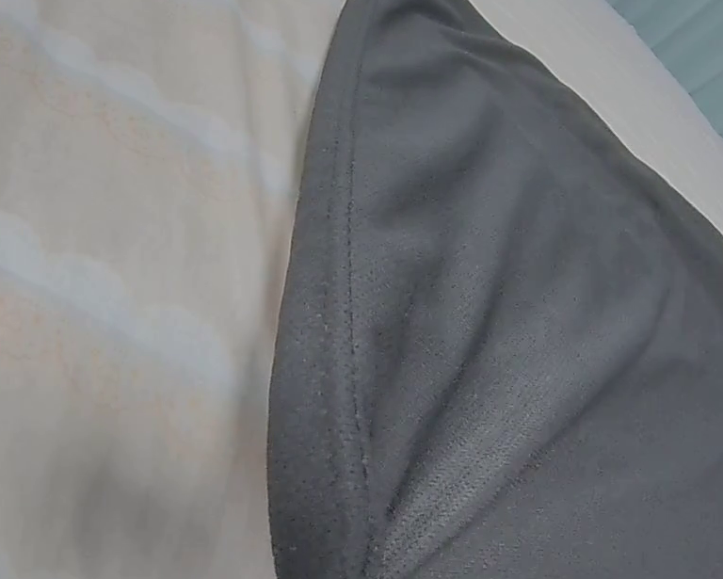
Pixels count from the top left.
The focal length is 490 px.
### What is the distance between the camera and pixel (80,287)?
0.117m

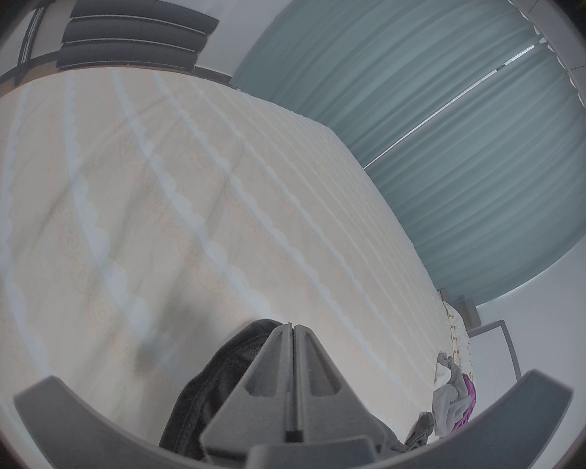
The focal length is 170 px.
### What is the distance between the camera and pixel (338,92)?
1.093m

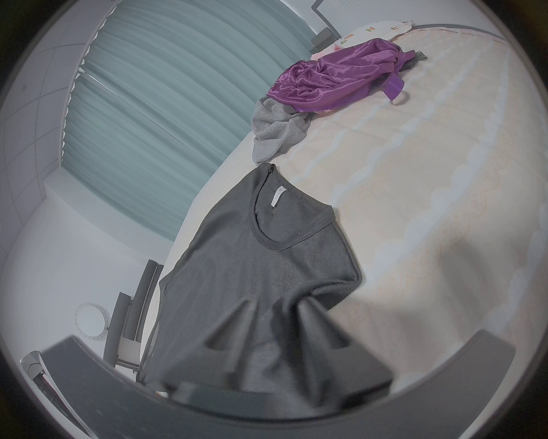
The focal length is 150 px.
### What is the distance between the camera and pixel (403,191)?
0.091m

